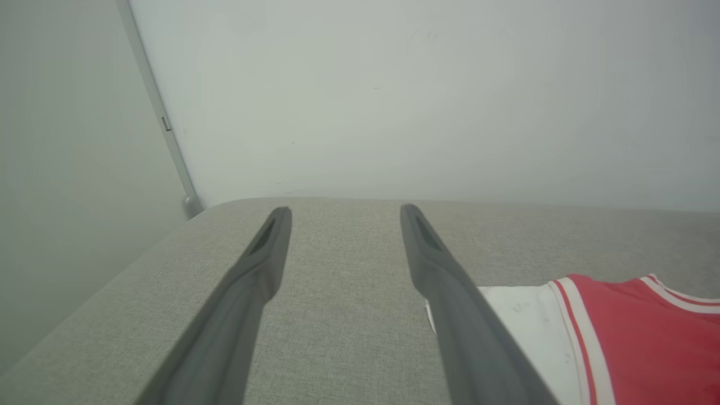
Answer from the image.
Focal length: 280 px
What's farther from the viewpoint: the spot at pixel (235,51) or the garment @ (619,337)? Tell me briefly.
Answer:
The spot at pixel (235,51) is further away.
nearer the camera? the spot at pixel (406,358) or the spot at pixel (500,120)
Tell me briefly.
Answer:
The spot at pixel (406,358) is nearer the lens.
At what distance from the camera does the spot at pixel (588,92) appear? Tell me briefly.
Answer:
20.1 in or so.
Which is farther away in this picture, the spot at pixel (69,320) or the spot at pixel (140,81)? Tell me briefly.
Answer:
That would be the spot at pixel (140,81).
